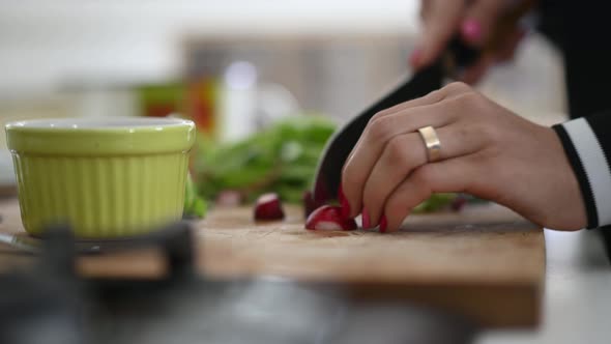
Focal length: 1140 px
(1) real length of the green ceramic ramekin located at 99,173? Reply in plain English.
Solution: Maybe 3.3 in.
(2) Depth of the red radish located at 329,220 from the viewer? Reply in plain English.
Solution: That's 23.3 in.
